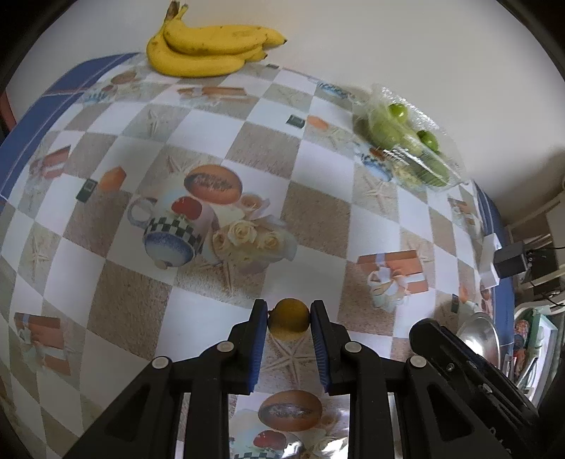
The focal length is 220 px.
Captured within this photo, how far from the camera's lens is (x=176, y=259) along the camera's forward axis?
0.492ft

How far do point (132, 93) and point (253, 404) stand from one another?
385mm

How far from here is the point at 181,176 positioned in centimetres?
17.0

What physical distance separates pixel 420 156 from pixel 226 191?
0.822 feet

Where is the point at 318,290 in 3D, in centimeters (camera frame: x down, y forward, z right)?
(3.4, 17.4, 2.6)

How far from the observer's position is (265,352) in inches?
5.82

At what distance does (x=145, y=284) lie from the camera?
0.137 meters

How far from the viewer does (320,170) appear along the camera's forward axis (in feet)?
0.702

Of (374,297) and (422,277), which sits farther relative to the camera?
(422,277)

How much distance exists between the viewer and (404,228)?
22.6cm

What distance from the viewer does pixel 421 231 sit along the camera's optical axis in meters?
0.235

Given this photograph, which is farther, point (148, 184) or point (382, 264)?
point (382, 264)

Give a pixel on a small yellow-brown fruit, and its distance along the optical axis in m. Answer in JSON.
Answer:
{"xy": [289, 319], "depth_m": 0.113}

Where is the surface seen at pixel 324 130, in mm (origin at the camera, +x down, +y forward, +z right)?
(-149, 240, 48)

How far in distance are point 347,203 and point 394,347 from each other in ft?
0.500

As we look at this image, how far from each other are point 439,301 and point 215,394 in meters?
0.263

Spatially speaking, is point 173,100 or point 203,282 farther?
point 173,100

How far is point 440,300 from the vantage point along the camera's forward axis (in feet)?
0.695
